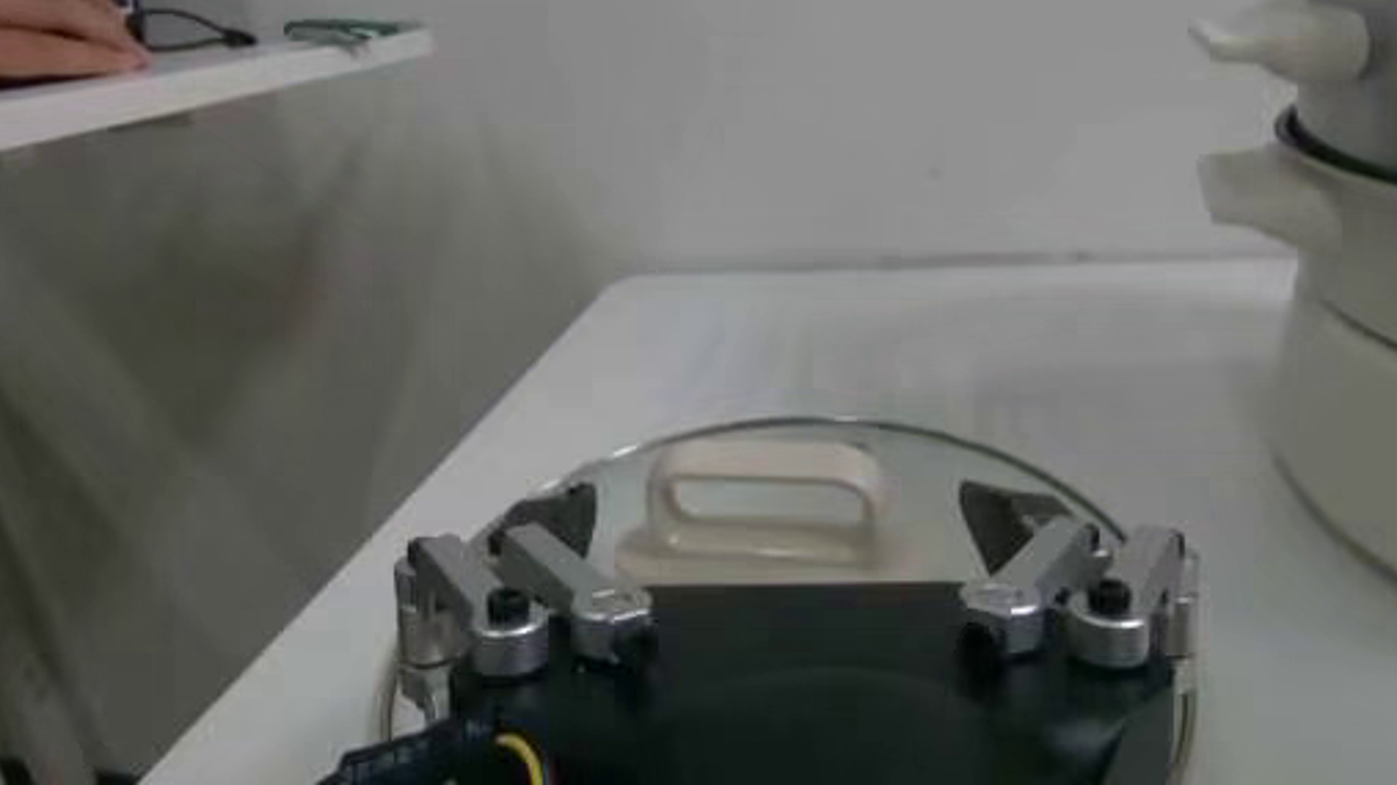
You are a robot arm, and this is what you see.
At its longest, the handle at (734, 464) measures roughly 8 centimetres.
